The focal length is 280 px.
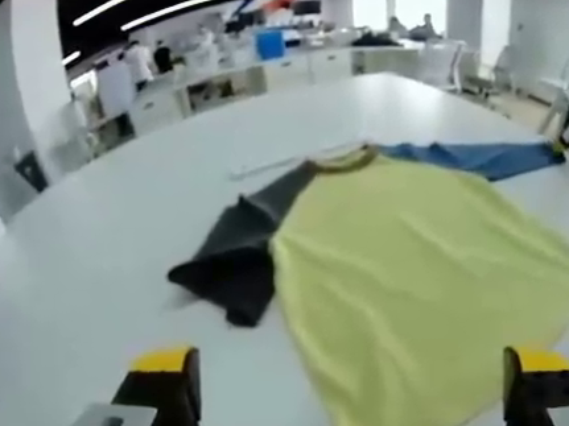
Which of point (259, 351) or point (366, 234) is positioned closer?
point (259, 351)

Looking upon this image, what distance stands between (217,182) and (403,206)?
0.322 metres

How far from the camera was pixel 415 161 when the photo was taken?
43.1 centimetres

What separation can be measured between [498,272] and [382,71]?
3.429m

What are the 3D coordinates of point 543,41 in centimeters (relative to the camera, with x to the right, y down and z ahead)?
(365.0, -283.7, 225.5)

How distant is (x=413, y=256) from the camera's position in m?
0.280

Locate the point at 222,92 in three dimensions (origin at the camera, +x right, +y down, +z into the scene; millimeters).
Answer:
(-1143, -2028, 4433)

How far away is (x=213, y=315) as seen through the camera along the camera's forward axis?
0.904 feet

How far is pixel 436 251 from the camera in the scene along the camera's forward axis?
277 millimetres

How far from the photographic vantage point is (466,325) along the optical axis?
201 mm

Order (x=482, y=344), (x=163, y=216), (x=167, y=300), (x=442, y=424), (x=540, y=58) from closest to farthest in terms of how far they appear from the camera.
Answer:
(x=442, y=424) → (x=482, y=344) → (x=167, y=300) → (x=163, y=216) → (x=540, y=58)

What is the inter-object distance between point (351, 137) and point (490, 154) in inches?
11.01

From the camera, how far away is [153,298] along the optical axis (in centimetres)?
31.1

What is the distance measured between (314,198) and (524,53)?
16.438 ft

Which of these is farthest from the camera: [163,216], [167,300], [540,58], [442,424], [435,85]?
[540,58]

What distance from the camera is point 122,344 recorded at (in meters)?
0.263

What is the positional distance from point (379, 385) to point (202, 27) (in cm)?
724.2

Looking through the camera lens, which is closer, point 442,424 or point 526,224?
point 442,424

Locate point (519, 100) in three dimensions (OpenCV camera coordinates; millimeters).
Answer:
(3472, -1880, 2945)

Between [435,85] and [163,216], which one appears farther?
[435,85]

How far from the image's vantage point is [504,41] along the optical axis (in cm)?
264.3

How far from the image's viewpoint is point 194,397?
0.271 ft

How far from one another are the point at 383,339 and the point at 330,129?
1.587 feet
